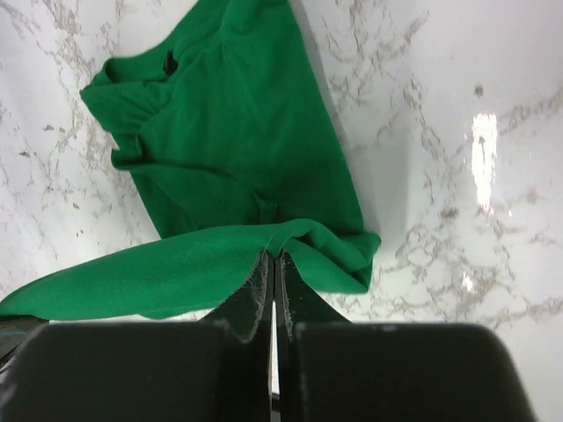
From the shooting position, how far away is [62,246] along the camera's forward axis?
44.7 centimetres

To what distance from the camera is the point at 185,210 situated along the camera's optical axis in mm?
323

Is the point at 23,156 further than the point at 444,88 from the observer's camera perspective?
Yes

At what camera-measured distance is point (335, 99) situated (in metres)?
0.247

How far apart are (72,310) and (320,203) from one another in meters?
0.194

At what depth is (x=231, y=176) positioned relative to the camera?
292 mm

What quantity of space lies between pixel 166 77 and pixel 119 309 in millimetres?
188

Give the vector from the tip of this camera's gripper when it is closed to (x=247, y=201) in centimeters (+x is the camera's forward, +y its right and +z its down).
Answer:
(14.1, -2.5, -2.9)

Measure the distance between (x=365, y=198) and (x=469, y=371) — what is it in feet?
0.788

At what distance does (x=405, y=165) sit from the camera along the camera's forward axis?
244mm

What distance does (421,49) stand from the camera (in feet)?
0.706

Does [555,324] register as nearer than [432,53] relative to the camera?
No

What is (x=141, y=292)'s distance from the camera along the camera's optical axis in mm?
197

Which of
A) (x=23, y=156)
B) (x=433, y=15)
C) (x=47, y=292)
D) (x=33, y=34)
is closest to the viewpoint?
(x=433, y=15)

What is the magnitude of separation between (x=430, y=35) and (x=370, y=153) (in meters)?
0.082

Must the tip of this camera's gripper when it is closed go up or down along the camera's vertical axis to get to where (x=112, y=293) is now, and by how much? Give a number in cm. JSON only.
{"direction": "down", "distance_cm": 3.0}

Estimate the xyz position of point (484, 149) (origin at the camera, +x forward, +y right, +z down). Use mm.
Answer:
(221, 133, -41)

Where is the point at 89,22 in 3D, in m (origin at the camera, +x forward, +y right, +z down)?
(0.304, -0.171, -0.170)

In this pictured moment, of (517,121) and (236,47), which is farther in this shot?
(236,47)

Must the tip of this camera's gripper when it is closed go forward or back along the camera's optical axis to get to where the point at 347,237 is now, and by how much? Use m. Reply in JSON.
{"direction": "forward", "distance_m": 0.117}

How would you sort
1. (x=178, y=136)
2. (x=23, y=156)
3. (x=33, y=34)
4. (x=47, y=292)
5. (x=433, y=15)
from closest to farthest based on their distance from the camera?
1. (x=433, y=15)
2. (x=47, y=292)
3. (x=178, y=136)
4. (x=33, y=34)
5. (x=23, y=156)

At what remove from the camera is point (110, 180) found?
36.7 centimetres

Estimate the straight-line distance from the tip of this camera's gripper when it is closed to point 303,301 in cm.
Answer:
6.0

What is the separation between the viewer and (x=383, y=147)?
9.67 inches

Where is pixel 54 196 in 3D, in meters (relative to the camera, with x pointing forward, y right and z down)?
(0.414, -0.273, -0.019)

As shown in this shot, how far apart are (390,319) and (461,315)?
56mm

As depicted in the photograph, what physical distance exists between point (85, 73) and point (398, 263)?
13.19 inches
